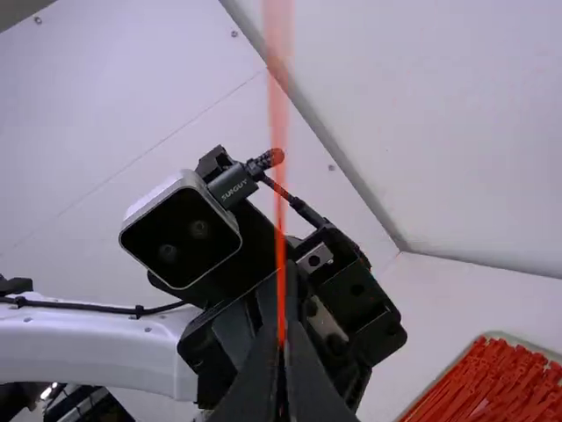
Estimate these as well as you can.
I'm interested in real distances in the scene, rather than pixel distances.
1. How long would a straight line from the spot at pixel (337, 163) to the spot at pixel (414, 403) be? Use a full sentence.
The real-world distance between the spot at pixel (337, 163) and the spot at pixel (414, 403) is approximately 60.0 cm.
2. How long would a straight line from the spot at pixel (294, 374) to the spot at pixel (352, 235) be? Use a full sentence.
The real-world distance between the spot at pixel (294, 374) and the spot at pixel (352, 235) is approximately 88.8 cm.
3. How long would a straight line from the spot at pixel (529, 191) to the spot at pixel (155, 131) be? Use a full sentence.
The real-world distance between the spot at pixel (529, 191) and the spot at pixel (155, 131) is approximately 75.8 cm.
